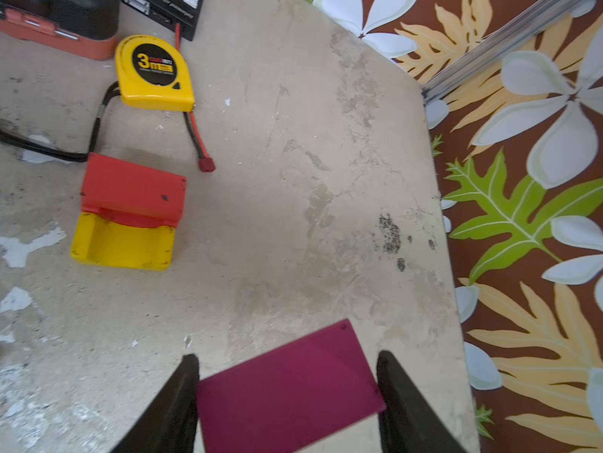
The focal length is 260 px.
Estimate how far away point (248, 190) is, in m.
0.266
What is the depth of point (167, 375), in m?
0.194
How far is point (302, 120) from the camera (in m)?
0.332
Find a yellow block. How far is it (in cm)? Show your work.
Location: (114, 244)
Edge pixels: (118, 266), (125, 226)
Apparent size = sqrt((125 - 118)^2 + (266 - 226)^2) = 41 px
Physical size: about 2.8 cm
Depth = focal length * physical size / apparent size = 260 * 2.8 / 41 = 17.8 cm
